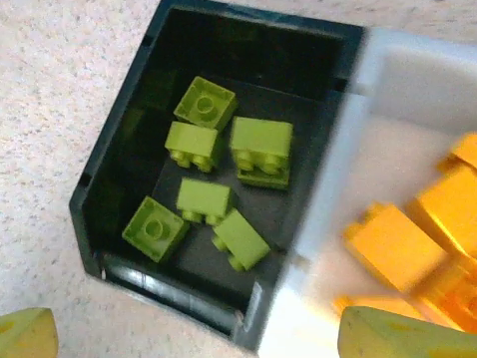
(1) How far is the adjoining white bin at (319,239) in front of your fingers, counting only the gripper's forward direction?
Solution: Estimated 8.1 centimetres.
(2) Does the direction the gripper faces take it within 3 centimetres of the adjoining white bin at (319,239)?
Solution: No.
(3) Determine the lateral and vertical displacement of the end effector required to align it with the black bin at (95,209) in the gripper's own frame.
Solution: To center the black bin at (95,209) on the tool axis, the gripper moves 5.8 centimetres left and 4.3 centimetres down.
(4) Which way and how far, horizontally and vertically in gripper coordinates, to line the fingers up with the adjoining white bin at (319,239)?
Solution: It's 5.7 centimetres right and 3.1 centimetres down in the gripper's frame.
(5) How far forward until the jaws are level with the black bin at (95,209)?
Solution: 12.9 centimetres in the pointing direction.
